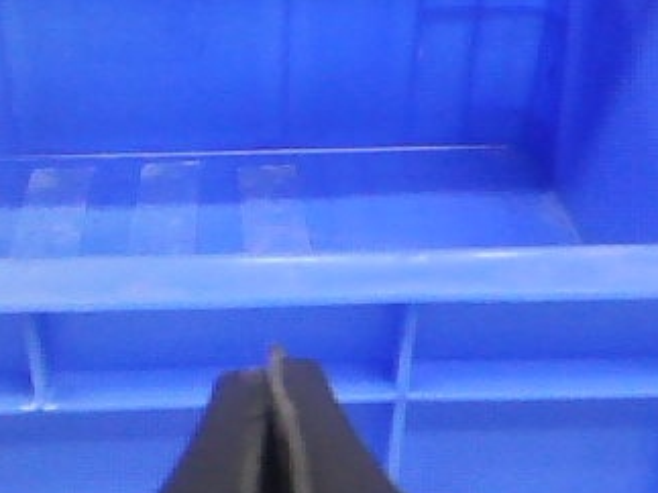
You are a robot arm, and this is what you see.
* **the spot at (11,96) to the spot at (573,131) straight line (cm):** 26.0
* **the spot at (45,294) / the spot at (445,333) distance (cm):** 7.0
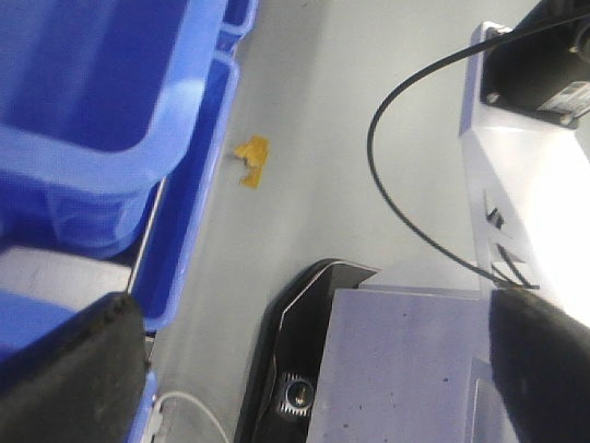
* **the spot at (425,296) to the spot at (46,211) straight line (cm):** 52.5
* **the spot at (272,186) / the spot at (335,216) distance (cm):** 14.6
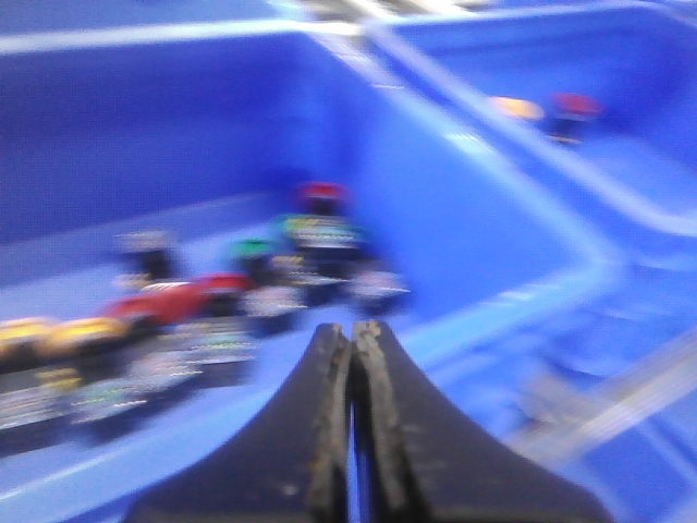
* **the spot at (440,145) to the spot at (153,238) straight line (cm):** 23.6
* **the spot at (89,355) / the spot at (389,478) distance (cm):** 32.9
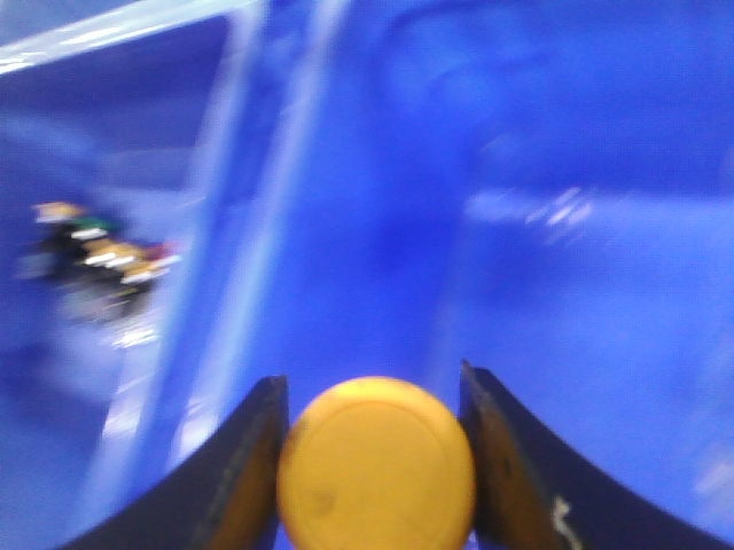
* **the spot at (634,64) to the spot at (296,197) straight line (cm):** 15.7
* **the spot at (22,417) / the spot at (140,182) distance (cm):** 26.2
